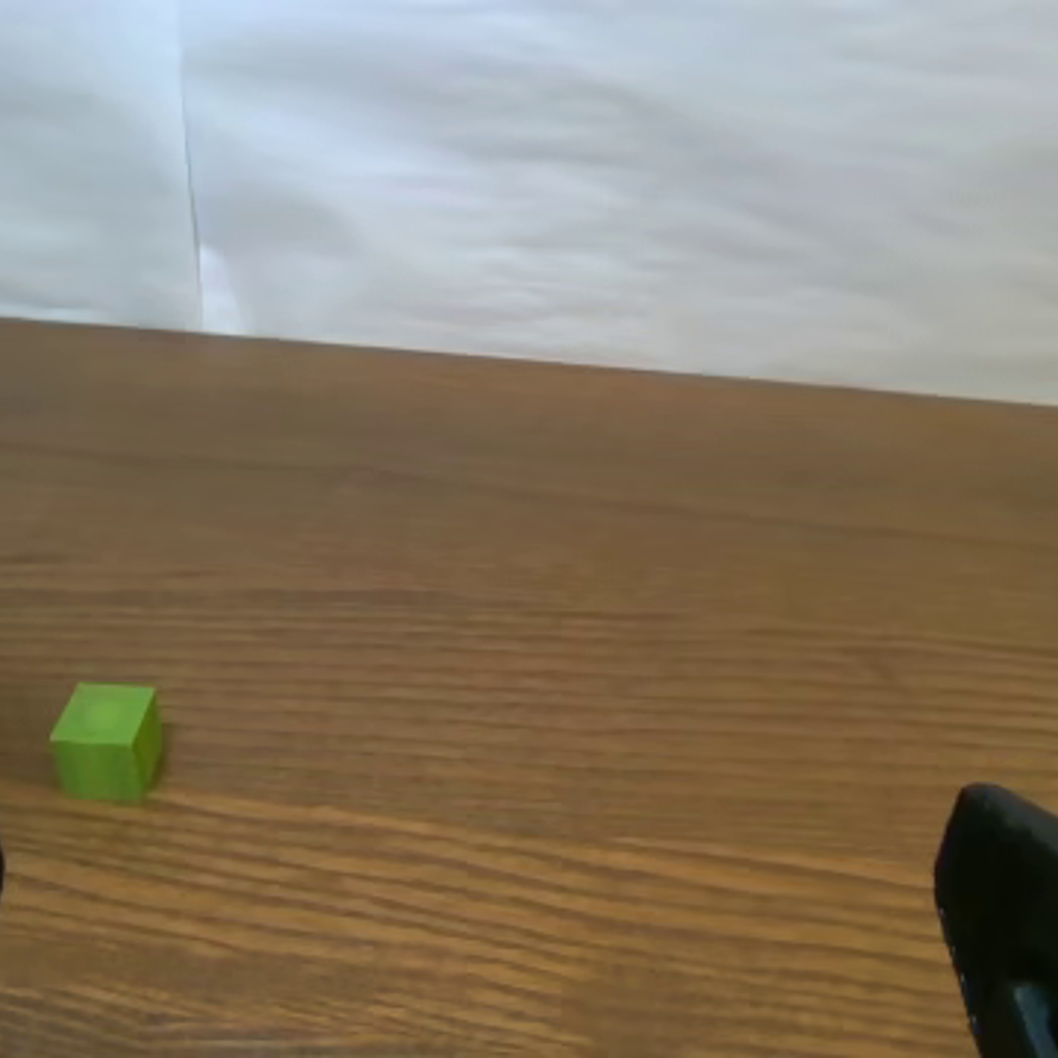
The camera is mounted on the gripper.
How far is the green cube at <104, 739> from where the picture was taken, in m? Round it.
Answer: approx. 0.30 metres
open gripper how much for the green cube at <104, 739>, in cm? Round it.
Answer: approx. 3 centimetres
